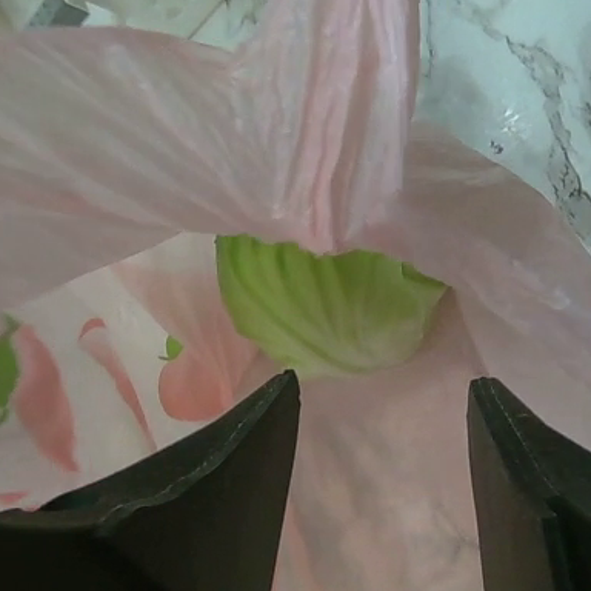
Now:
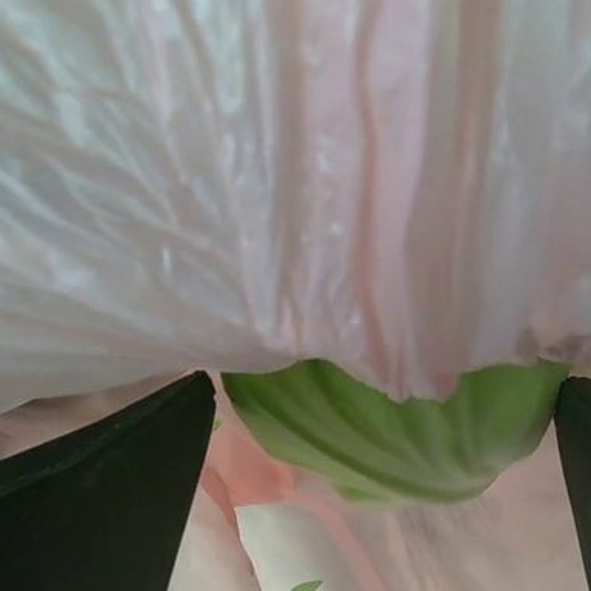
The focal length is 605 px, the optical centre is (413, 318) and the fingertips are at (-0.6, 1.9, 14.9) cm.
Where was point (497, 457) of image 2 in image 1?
[376, 344]
